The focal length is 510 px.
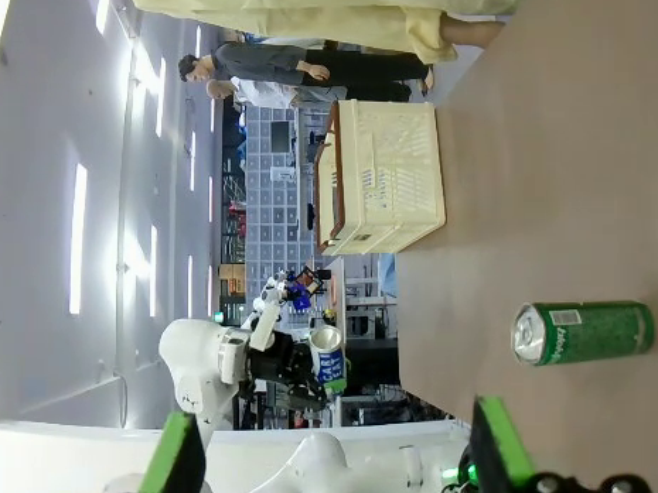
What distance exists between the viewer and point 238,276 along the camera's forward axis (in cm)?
481.4

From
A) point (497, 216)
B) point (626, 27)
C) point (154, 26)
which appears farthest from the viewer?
point (154, 26)

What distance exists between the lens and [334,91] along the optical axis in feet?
9.37

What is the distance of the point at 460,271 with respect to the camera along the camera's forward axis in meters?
0.85

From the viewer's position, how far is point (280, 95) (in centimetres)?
295.0

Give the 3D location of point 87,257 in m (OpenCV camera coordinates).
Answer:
(-1.426, 0.064, 2.802)

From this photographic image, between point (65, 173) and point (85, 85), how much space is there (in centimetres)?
60.4

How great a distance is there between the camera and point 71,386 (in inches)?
99.17

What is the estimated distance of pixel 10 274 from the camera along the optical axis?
204.4 centimetres

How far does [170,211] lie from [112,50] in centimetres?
153.8

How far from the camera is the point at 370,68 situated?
273.3cm

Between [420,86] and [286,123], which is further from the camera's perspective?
[286,123]

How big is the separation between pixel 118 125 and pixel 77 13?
848mm

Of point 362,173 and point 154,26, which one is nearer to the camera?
point 362,173

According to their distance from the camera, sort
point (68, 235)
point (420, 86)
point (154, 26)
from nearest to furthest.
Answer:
1. point (68, 235)
2. point (420, 86)
3. point (154, 26)

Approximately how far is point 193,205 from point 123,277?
1.59 metres

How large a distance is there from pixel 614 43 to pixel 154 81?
398.5 centimetres

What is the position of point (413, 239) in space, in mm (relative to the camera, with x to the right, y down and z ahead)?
(175, -15, 1049)

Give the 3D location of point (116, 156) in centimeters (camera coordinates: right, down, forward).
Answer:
(-142.4, -61.5, 322.2)

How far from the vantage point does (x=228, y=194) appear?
4887 mm

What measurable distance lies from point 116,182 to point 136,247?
0.54 m

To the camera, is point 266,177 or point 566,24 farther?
point 266,177

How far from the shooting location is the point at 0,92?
193.7cm
